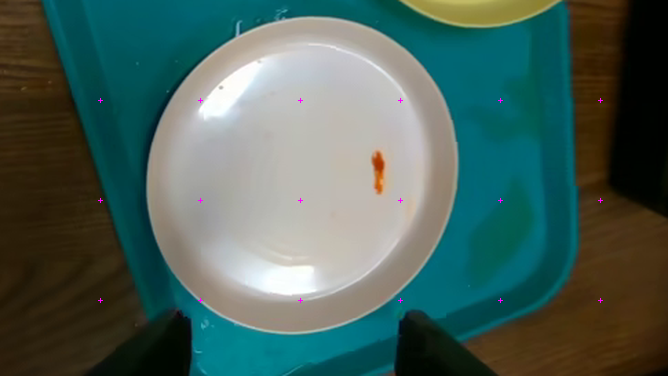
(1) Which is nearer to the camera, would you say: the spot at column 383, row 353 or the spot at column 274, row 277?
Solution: The spot at column 274, row 277 sits closer.
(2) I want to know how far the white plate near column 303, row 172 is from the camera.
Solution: I'd say 27.0 cm.
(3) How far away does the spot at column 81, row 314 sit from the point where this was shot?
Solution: It's about 25.0 cm away.
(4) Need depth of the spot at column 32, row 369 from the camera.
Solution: Around 24.7 cm.
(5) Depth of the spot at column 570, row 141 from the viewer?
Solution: Approximately 32.9 cm.
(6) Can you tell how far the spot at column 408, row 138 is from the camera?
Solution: 29.1 cm, roughly.
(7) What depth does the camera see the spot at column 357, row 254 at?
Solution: Looks like 29.7 cm.
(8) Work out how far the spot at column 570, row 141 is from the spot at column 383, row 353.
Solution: roughly 19.9 cm
